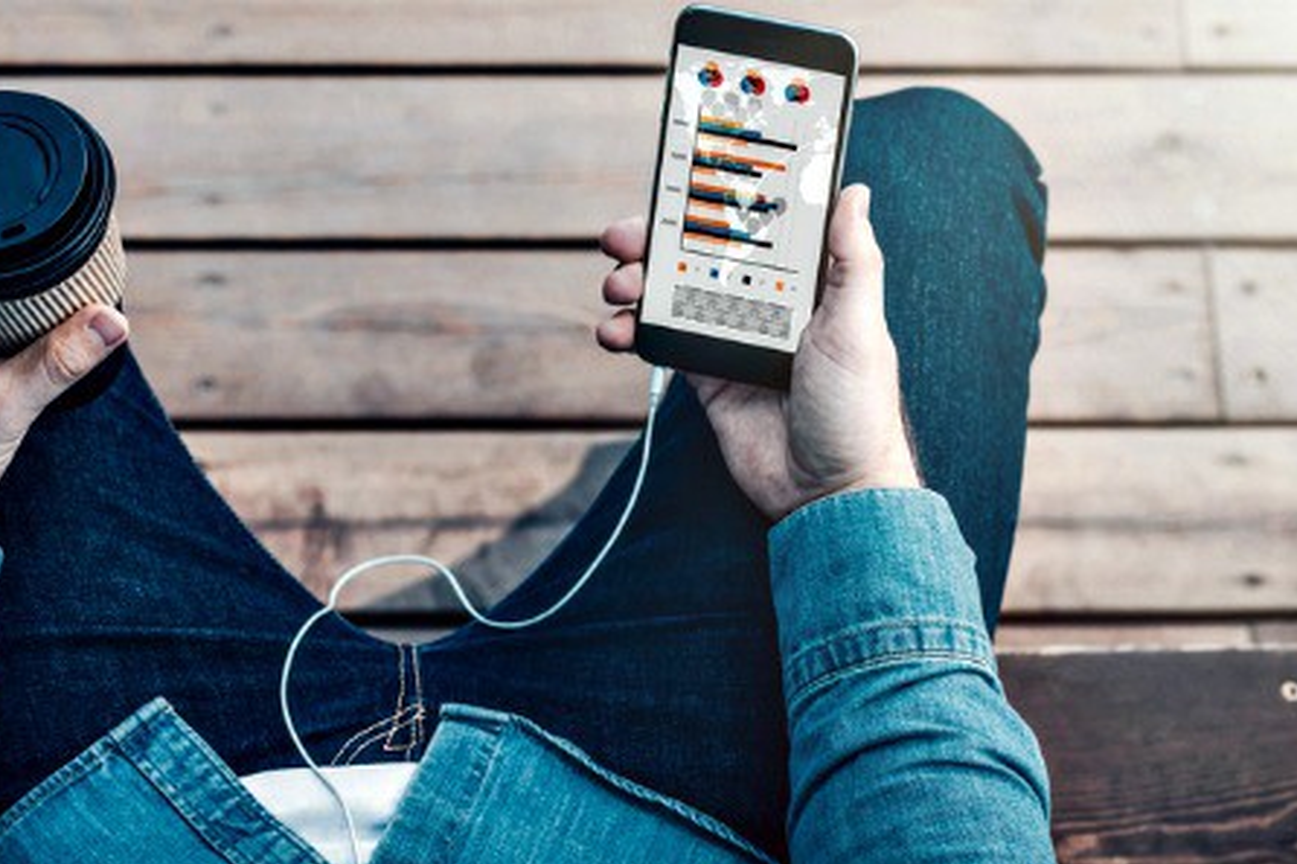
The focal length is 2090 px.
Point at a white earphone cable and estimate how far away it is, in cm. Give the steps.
Pixel: (478, 618)
Endpoints: (338, 810), (658, 368)
Apparent span = sqrt((658 - 338)^2 + (810 - 368)^2) = 546 px
Real span ≈ 26.4 cm
Depth = focal length * real span / apparent span = 2090 * 26.4 / 546 = 101.1 cm
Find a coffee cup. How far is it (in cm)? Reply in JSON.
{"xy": [10, 216], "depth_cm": 85.8}
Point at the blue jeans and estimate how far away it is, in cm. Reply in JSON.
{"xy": [234, 606], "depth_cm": 99.1}
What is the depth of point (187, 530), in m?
1.00
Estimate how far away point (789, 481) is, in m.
0.96
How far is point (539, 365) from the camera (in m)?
1.27
